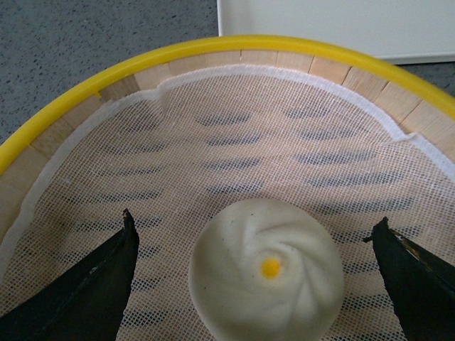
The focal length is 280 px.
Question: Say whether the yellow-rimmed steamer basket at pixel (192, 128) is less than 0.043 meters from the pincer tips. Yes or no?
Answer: no

